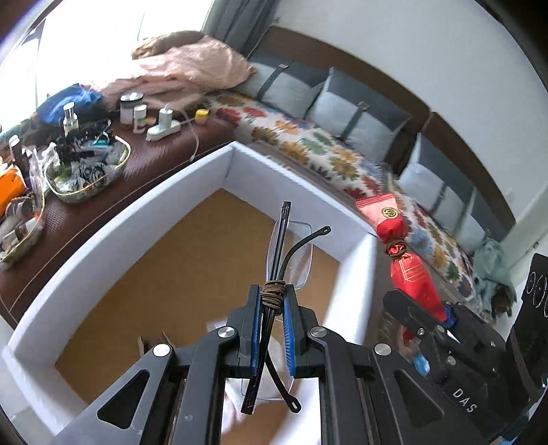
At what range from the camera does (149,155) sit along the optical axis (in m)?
0.511

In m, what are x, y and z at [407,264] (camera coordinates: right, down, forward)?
(0.099, 0.019, 0.127)

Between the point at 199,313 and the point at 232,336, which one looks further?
the point at 199,313

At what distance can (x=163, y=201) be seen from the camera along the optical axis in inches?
10.16

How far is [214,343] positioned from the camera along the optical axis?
7.2 centimetres

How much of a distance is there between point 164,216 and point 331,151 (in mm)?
923

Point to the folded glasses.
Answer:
(286, 260)

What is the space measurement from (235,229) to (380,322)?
340 millimetres

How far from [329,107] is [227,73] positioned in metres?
0.632

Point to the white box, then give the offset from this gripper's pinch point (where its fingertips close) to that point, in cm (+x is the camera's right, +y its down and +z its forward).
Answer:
[113,240], offset (-17.6, -3.3, 6.3)

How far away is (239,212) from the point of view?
397 millimetres

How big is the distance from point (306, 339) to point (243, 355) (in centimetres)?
2.6

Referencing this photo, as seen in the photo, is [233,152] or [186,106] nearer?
[233,152]

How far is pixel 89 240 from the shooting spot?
0.166 meters

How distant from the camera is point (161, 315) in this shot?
9.49 inches

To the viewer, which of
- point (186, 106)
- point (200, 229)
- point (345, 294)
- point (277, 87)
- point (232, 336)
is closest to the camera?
point (232, 336)

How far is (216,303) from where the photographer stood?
0.919 feet

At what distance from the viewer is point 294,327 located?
0.083 metres

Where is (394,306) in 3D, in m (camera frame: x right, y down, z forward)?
(0.085, 0.046, 0.118)
